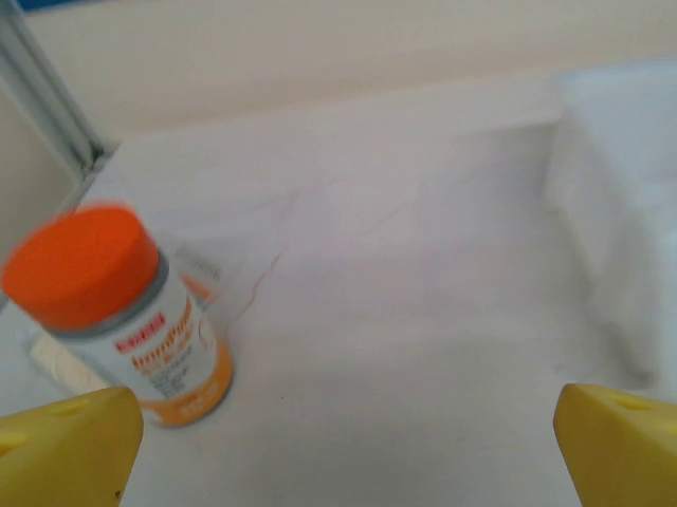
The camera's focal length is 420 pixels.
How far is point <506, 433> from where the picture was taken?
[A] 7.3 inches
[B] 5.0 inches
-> A
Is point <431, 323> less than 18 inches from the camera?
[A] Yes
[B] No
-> A
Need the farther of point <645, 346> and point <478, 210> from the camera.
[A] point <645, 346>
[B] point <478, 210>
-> B
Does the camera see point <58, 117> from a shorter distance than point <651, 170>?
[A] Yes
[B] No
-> B
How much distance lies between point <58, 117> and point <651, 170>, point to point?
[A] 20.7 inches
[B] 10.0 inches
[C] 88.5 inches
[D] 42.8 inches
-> A
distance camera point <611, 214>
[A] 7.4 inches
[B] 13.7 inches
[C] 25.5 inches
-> A
